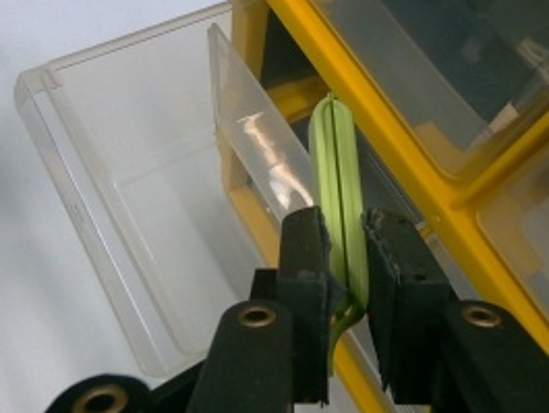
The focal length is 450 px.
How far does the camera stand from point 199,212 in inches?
14.31

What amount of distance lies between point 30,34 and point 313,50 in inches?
14.16

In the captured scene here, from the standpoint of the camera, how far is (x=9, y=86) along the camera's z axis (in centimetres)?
39.8

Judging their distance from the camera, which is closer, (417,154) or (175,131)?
(417,154)

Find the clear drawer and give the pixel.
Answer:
(137,191)

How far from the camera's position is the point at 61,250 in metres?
0.340

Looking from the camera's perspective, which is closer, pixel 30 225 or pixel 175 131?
pixel 175 131

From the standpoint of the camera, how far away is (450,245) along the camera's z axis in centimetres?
14.1

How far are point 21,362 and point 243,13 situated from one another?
26.4 cm

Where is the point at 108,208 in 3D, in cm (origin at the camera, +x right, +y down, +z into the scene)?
(-5.3, 0.1, 14.8)

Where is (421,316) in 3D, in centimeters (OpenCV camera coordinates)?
(2.5, 1.8, 7.4)

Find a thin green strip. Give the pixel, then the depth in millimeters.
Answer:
(338, 185), 88 millimeters

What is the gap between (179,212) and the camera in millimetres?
362

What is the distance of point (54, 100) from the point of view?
162 mm

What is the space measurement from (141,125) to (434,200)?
14.4 cm

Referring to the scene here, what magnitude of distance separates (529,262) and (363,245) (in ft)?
0.205

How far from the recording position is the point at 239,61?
0.183 meters

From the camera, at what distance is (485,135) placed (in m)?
0.120

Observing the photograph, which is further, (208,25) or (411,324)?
(208,25)
